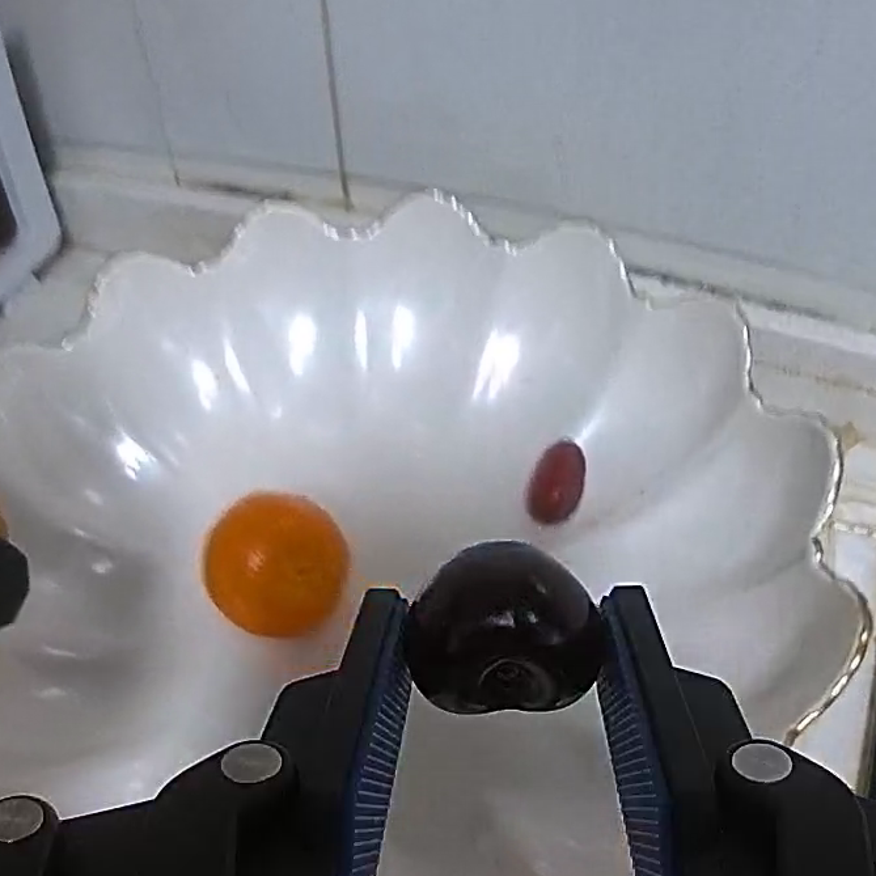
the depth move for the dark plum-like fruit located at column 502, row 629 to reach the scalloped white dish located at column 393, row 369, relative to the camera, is farther
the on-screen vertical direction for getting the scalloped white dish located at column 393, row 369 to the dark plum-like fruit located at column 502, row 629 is down
